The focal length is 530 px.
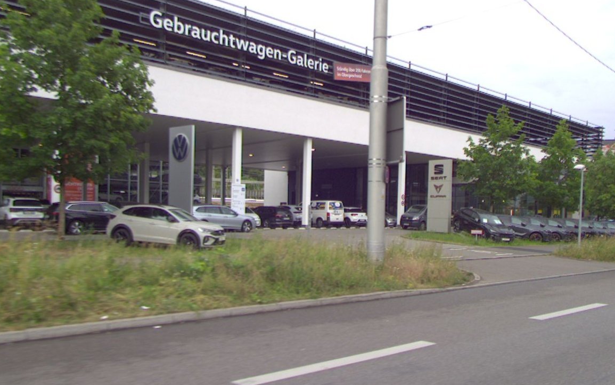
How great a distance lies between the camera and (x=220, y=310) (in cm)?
862

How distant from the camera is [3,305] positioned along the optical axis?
283 inches

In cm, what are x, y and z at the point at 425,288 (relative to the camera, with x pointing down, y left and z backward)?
(218, -277, -1233)

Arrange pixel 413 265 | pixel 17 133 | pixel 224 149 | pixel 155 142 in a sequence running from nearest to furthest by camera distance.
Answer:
pixel 413 265 < pixel 17 133 < pixel 155 142 < pixel 224 149

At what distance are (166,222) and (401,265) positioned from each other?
841cm

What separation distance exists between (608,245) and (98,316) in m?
23.8

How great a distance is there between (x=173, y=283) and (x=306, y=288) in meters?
2.66

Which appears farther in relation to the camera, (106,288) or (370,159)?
(370,159)

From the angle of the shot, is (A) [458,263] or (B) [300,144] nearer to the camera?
(A) [458,263]

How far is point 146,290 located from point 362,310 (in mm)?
3770

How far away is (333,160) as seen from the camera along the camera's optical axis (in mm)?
54925

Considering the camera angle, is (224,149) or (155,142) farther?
(224,149)

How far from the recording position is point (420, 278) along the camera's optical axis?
13.2m

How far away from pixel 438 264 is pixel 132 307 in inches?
328

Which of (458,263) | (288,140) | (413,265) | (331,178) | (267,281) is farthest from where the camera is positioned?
(331,178)

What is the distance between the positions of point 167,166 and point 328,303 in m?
14.1

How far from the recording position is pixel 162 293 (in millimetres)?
8909

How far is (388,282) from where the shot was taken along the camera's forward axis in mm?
12083

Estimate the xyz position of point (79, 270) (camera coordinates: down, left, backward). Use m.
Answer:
(1.32, 4.04, -9.25)

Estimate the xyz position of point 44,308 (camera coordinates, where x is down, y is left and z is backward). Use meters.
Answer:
(1.59, 3.77, -7.43)

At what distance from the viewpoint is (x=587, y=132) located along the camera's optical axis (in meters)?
67.8

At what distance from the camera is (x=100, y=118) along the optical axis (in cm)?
1780

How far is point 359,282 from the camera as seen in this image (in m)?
11.6
